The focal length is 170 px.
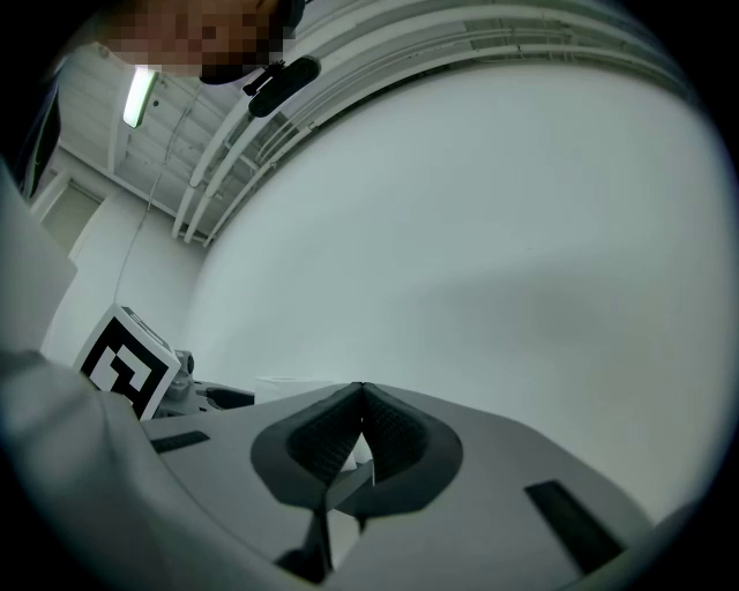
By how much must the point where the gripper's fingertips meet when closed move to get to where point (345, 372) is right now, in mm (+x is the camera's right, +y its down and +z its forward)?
(-24, 48, 109)

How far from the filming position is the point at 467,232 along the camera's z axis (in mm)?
199

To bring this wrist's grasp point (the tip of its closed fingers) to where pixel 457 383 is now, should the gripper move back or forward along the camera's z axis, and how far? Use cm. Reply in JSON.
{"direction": "forward", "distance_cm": 4.3}

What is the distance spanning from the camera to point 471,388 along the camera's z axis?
141 millimetres

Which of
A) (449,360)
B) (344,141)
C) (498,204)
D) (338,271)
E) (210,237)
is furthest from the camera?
(210,237)

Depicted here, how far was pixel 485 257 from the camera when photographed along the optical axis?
0.177 meters

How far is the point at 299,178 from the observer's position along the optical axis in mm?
638

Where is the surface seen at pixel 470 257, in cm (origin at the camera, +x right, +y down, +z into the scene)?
(11.9, -4.4, 18.7)

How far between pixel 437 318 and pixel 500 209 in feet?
0.556

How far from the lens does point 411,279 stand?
0.216 metres

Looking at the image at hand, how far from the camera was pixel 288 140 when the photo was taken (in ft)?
2.966

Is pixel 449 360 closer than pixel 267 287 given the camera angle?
Yes

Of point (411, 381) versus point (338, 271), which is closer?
point (411, 381)

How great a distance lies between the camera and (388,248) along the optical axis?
252mm

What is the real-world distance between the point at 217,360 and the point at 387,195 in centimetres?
69.3

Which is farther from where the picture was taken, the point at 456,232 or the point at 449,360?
the point at 456,232

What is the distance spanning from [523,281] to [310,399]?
215mm

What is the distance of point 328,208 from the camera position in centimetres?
39.2

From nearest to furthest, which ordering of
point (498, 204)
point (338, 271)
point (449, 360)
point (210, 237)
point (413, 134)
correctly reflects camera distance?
point (449, 360), point (498, 204), point (338, 271), point (413, 134), point (210, 237)

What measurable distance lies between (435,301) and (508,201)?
0.575 ft

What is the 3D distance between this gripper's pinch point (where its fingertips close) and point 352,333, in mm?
126

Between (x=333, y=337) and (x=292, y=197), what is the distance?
58.0 centimetres

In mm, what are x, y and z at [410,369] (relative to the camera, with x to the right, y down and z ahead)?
(44, 81, 178)

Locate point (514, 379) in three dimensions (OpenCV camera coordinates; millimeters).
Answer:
(134, 78, 125)

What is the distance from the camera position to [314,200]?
455 mm

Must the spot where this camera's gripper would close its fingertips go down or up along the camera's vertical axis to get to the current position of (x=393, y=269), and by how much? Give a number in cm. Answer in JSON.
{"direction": "up", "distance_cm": 8.8}

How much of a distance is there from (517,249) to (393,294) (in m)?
0.160
